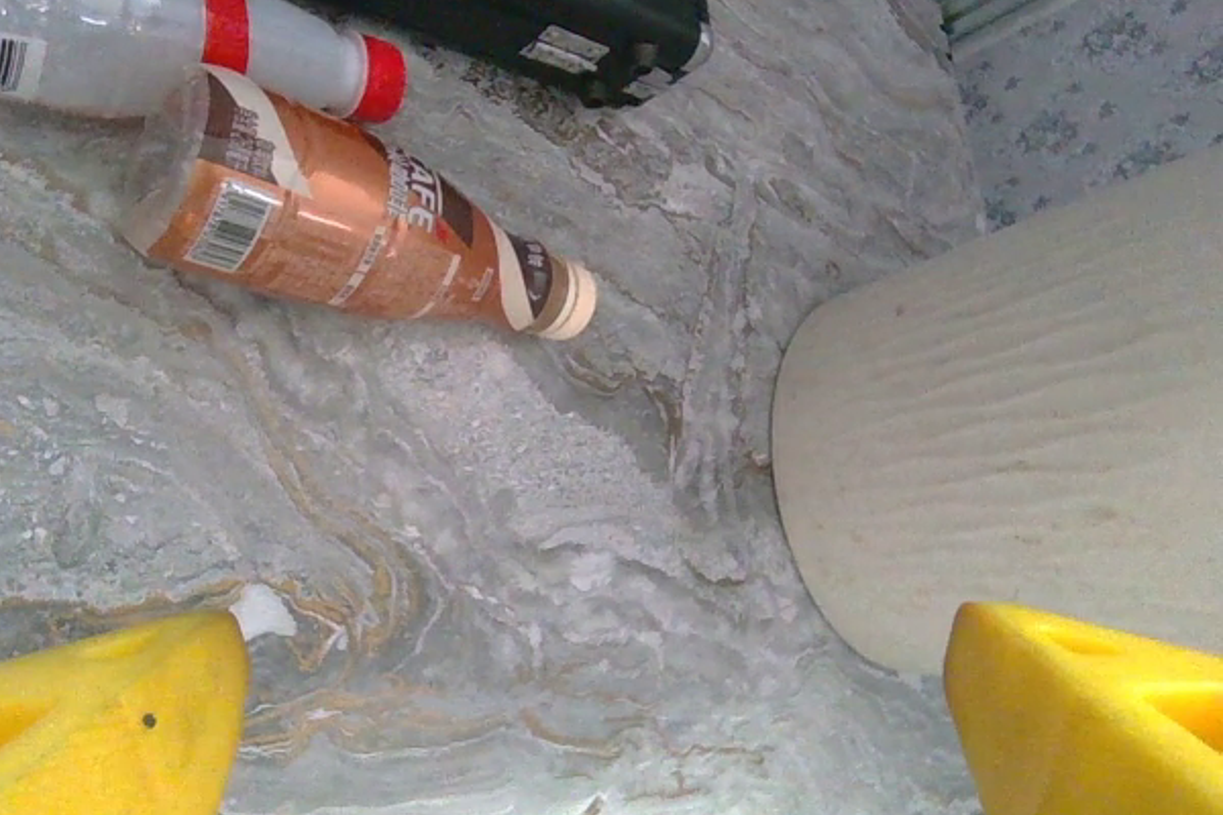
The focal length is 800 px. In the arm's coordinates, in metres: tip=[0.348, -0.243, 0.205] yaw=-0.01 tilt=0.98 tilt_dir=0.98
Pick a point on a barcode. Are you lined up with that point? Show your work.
Barcode: at (237, 219)
Spot straight below the gripper: (185, 633)
Offset right in the image ≈ -0.016 m (as if seen from straight overhead; perspective puts the point's pixel right of the landing spot)
Offset up in the image ≈ 0.105 m
Image right, in the arm's axes = (cos(yaw), sin(yaw)) = (cos(-0.01), sin(-0.01)) = (1.000, -0.010)
Image up, in the arm's axes = (-sin(yaw), cos(yaw)) = (0.010, 1.000)
Move = offset right × image right + offset up × image up = -0.016 × (1.000, -0.010) + 0.105 × (0.010, 1.000) = (-0.015, 0.105) m
New position = tip + move = (0.348, -0.243) + (-0.015, 0.105) = (0.333, -0.138) m
Distance to move = √((-0.015)² + 0.105²) = 0.106 m
Lined up (within 0.02 m)? 0.106 ≥ 0.02, so no
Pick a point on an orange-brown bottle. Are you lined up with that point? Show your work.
Orange-brown bottle: at (274, 198)
Spot straight below the gripper: (185, 633)
Offset right in the image ≈ -0.009 m (as if seen from straight overhead; perspective puts the point's pixel right of the landing spot)
Offset up in the image ≈ 0.112 m
Image right, in the arm's axes = (cos(yaw), sin(yaw)) = (cos(-0.01), sin(-0.01)) = (1.000, -0.010)
Image up, in the arm's axes = (-sin(yaw), cos(yaw)) = (0.010, 1.000)
Move = offset right × image right + offset up × image up = -0.009 × (1.000, -0.010) + 0.112 × (0.010, 1.000) = (-0.008, 0.112) m
New position = tip + move = (0.348, -0.243) + (-0.008, 0.112) = (0.340, -0.131) m
Distance to move = √((-0.008)² + 0.112²) = 0.112 m
Lined up (within 0.02 m)? 0.112 ≥ 0.02, so no
